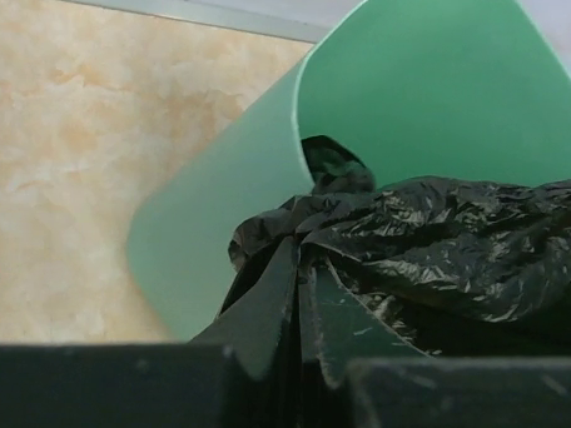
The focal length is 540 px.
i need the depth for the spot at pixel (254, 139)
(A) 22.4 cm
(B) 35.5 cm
(A) 22.4 cm
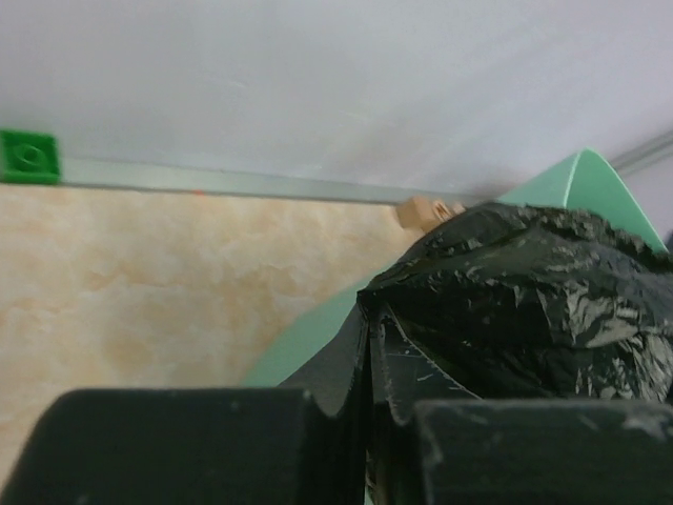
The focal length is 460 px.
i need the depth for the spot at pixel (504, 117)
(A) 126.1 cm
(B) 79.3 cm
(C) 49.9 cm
(C) 49.9 cm
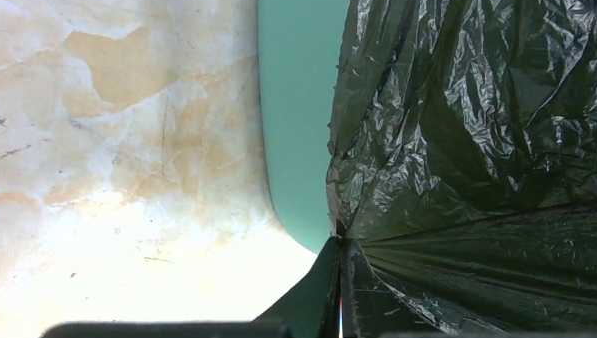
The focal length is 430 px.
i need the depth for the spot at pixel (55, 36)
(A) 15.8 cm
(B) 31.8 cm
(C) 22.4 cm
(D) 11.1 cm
(A) 15.8 cm
